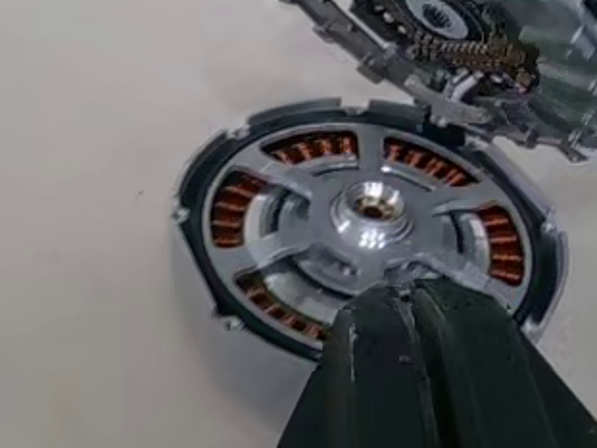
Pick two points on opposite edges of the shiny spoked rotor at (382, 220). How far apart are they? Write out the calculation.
Real span ≈ 7.4 cm
Edges: (188, 242), (539, 203)
Span in the image = √((539 − 188)² + (242 − 203)²) = 353 px
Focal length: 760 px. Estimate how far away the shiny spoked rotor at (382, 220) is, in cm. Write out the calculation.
Distance = focal length × real span / span in the image = 760 × 7.4 / 353 = 15.9 cm
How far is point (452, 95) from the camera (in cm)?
16.6
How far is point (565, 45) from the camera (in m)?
0.142
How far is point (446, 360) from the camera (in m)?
0.075
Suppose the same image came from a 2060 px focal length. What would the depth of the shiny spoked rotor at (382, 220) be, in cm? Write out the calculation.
Distance = focal length × real span / span in the image = 2060 × 7.4 / 353 = 43.2 cm
